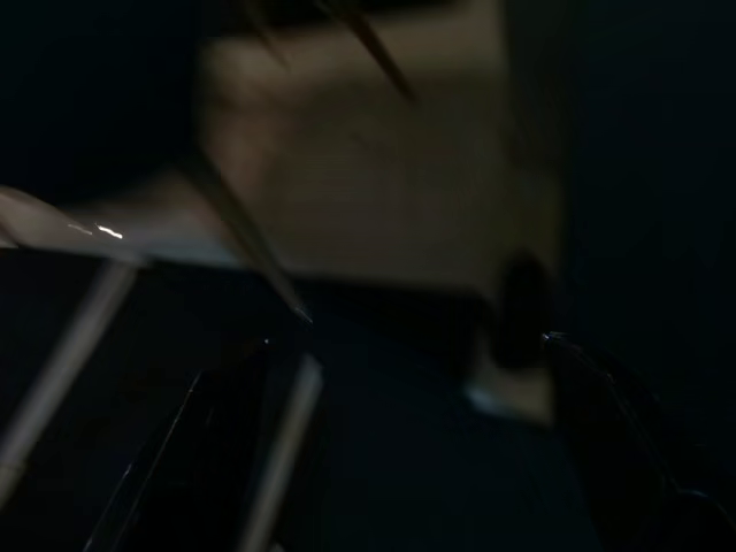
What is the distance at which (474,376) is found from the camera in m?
0.705

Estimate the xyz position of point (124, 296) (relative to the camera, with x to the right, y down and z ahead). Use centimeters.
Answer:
(-58.6, 6.7, 111.3)

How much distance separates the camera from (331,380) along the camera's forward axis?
0.782 metres

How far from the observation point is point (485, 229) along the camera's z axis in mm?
862

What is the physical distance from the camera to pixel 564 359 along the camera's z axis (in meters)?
0.097

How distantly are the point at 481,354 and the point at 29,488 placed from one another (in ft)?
2.875

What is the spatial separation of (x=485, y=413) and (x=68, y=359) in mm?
935

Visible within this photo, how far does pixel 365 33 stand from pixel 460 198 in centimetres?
40.0

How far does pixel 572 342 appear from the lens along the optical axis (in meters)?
0.101

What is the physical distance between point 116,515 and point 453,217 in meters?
0.879

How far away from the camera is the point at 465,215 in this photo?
902 millimetres

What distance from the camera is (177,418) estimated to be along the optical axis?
0.252 feet

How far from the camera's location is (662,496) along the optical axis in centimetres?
6.5

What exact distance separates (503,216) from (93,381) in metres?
0.900

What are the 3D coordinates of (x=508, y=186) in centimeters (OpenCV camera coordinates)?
(27.2, -15.8, 90.2)

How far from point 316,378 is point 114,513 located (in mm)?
749

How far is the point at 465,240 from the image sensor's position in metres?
0.864

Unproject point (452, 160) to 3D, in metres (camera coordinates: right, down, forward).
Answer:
(0.179, -0.231, 0.995)
